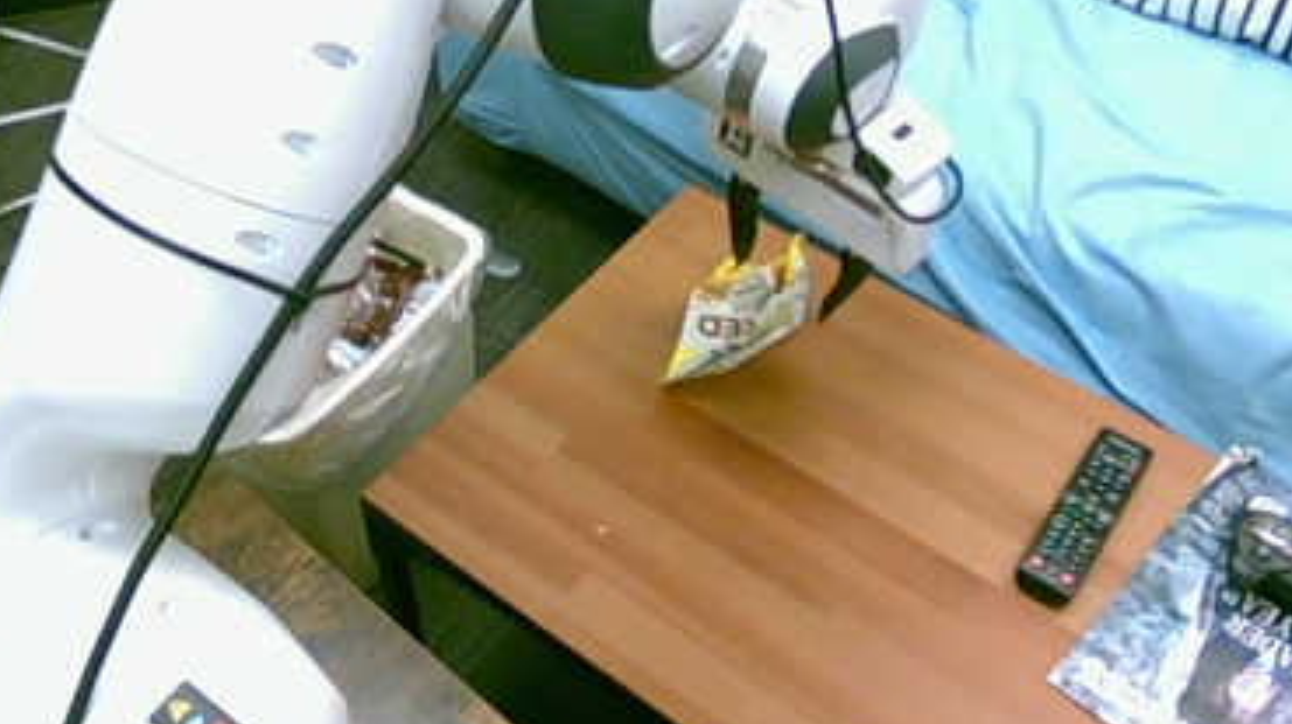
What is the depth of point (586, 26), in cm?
46.2
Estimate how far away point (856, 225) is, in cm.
99.7
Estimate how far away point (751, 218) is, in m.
1.092
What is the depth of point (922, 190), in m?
0.956
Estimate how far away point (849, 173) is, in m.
0.963
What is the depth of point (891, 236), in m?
0.976
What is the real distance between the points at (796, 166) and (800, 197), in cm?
2.7
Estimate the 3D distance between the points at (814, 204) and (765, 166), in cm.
5.0
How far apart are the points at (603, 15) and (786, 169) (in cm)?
58.8
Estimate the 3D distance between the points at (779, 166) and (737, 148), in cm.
4.1
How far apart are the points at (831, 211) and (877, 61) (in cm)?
19.2
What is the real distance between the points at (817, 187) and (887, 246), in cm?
6.9
